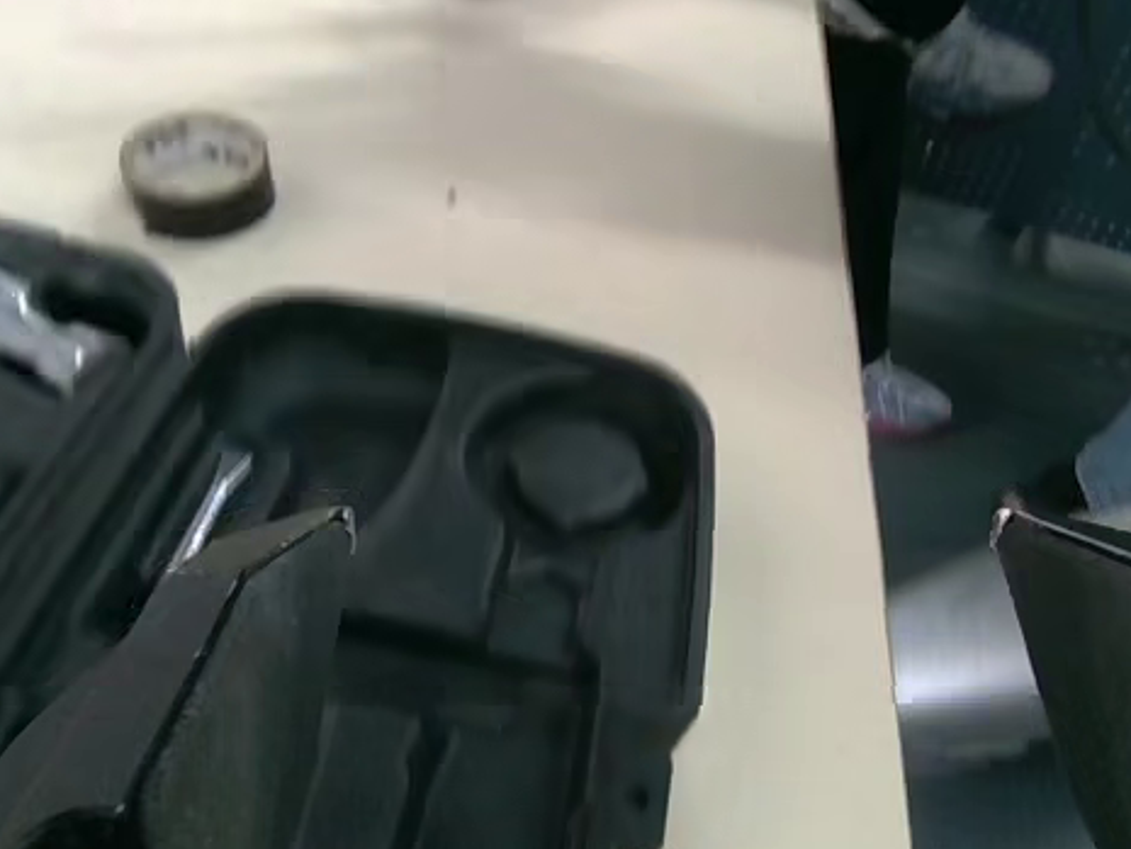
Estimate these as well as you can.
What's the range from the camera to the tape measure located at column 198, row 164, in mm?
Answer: I'd estimate 324 mm.
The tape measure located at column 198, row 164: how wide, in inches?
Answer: Around 1.8 in, I'd say.
